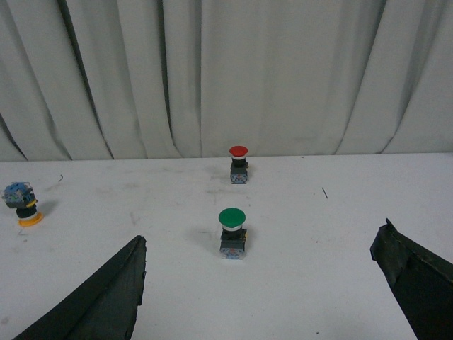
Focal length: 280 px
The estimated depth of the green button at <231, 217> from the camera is 0.40m.
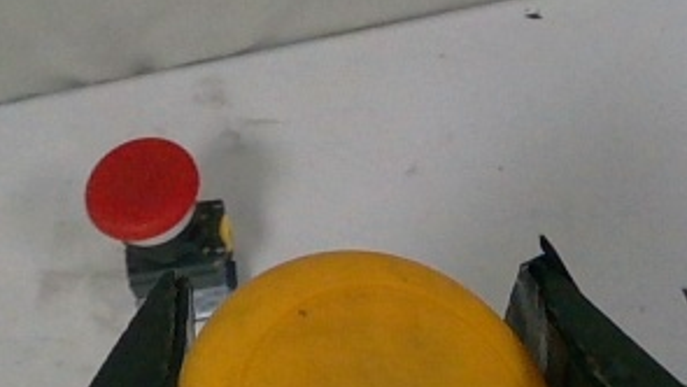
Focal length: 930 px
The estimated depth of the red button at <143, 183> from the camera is 0.30m.
